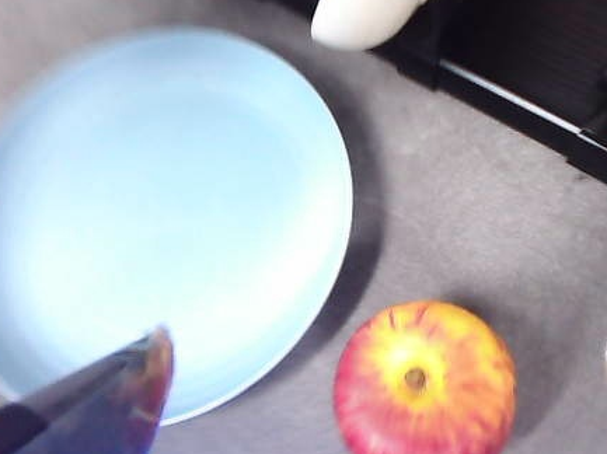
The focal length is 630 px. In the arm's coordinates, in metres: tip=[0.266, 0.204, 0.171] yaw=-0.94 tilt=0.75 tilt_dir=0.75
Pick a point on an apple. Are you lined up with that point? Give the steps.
Apple: pixel (422, 394)
Where the gripper would land if lowered straight down: (419, 397)
Offset right in the picture ≈ 0.001 m
Offset up in the picture ≈ 0.000 m
Picture right, in the arm's axes = (cos(yaw), sin(yaw)) = (cos(-0.94), sin(-0.94)) = (0.590, -0.808)
Picture up, in the arm's axes = (-sin(yaw), cos(yaw)) = (0.808, 0.590)
Move = offset right × picture right + offset up × picture up = 0.001 × (0.590, -0.808) + 0.000 × (0.808, 0.590) = (0.001, -0.001) m
Target = tip + move = (0.266, 0.204) + (0.001, -0.001) = (0.267, 0.203) m
Distance to move = √(0.001² + (-0.001)²) = 0.001 m
Lined up (within 0.02 m)? 0.001 < 0.02, so yes
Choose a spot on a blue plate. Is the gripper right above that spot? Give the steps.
Blue plate: pixel (145, 220)
Where the gripper would land if lowered straight down: (419, 397)
Offset right in the picture ≈ -0.142 m
Offset up in the picture ≈ 0.092 m
Picture right, in the arm's axes = (cos(yaw), sin(yaw)) = (cos(-0.94), sin(-0.94)) = (0.590, -0.808)
Picture up, in the arm's axes = (-sin(yaw), cos(yaw)) = (0.808, 0.590)
Move = offset right × picture right + offset up × picture up = -0.142 × (0.590, -0.808) + 0.092 × (0.808, 0.590) = (-0.009, 0.169) m
Target = tip + move = (0.266, 0.204) + (-0.009, 0.169) = (0.257, 0.373) m
Distance to move = √((-0.009)² + 0.169²) = 0.169 m
Lined up (within 0.02 m)? 0.169 ≥ 0.02, so no
